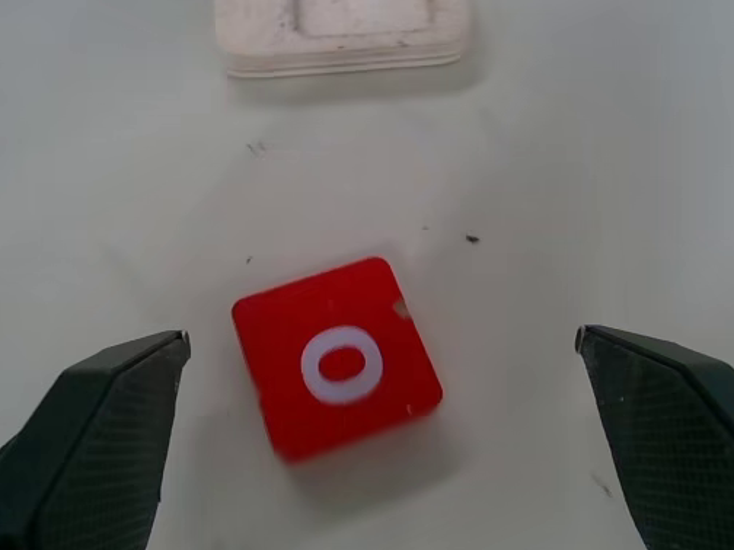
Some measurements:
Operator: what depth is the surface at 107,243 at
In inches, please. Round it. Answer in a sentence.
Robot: The surface at 107,243 sits about 5 inches away.
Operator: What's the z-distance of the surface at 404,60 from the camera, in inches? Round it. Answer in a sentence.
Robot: It's 6 inches away.
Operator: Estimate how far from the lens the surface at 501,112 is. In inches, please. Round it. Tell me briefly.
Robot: Roughly 6 inches from the viewpoint.
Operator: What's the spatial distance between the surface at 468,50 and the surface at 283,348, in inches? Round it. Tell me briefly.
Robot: Around 4 inches.
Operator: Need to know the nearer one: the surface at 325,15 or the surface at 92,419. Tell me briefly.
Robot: Looks like the surface at 92,419.
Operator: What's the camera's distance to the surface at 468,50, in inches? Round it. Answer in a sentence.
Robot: The surface at 468,50 sits about 6 inches away.
